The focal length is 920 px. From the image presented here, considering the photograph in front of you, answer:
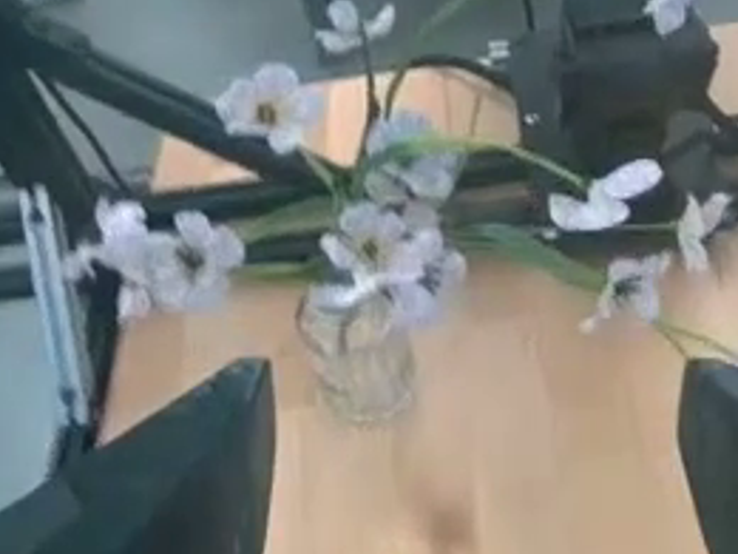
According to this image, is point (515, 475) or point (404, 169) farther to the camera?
point (515, 475)

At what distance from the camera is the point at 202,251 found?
1.047 feet

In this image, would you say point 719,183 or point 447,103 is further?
point 447,103

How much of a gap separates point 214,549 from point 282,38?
209.1cm

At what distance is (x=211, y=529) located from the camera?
8.6cm

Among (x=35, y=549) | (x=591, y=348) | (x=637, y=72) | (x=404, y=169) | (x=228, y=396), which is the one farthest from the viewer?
(x=591, y=348)

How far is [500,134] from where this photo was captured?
66.4 cm

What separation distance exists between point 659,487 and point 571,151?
219 mm

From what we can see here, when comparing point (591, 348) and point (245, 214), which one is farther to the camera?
point (245, 214)

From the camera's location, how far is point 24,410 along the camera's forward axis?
2.035 feet

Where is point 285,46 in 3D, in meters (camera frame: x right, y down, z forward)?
(-0.188, -0.521, 2.070)

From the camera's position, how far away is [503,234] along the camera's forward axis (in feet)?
1.992

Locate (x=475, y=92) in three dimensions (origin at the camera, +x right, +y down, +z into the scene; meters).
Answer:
(0.082, -0.141, 0.699)

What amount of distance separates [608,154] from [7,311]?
17.18 inches

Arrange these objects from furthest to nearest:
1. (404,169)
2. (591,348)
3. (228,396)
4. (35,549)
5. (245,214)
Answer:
(245,214) → (591,348) → (404,169) → (228,396) → (35,549)

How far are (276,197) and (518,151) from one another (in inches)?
6.80

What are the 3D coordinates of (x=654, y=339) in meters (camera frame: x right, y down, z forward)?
(0.172, 0.037, 0.553)

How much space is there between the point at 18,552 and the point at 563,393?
50.1 centimetres

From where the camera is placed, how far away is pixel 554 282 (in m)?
0.591

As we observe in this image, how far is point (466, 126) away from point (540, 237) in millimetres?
126

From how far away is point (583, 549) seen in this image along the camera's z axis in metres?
0.484

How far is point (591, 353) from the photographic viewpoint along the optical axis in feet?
1.824

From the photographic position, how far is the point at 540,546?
48.9 cm
